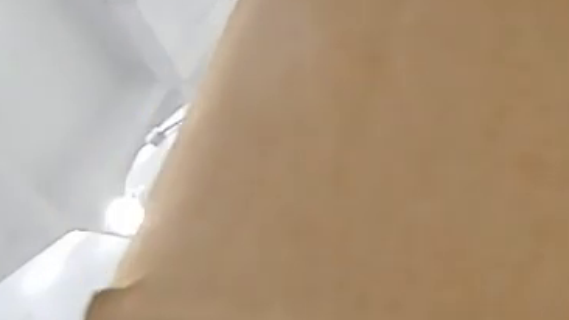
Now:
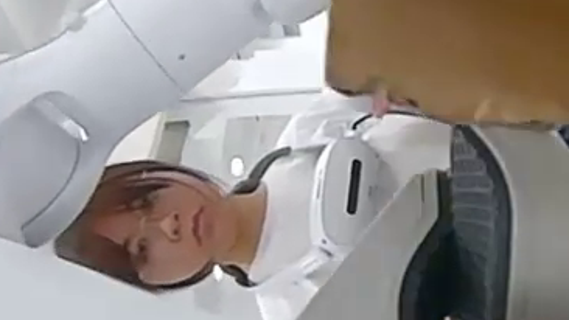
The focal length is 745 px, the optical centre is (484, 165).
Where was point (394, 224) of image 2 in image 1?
moved
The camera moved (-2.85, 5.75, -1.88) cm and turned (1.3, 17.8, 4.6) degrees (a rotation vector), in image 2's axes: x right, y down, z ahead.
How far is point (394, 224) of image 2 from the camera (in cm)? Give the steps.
Match in image 1: it moved, so can't triangulate
Depth by eye ≈ 11.0 cm
